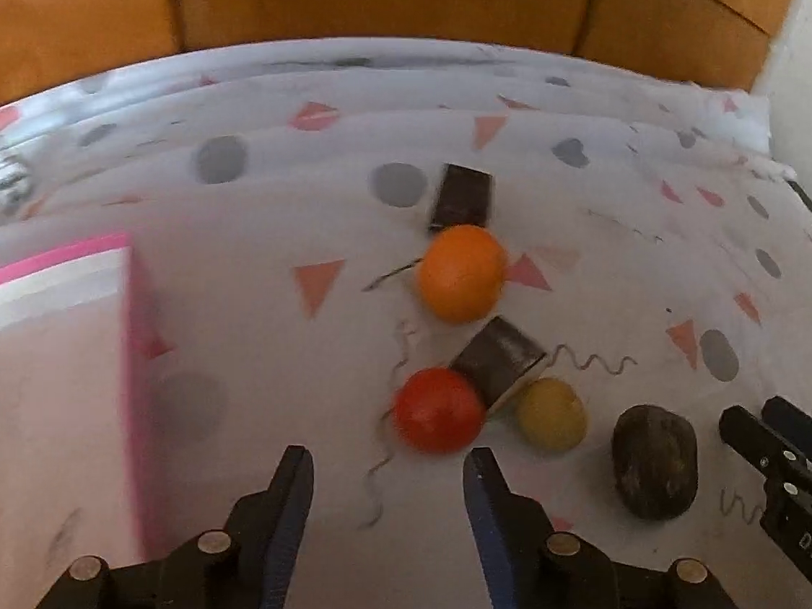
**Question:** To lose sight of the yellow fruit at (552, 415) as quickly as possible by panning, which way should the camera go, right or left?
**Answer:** left

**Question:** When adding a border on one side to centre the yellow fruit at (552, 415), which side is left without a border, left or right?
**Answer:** left

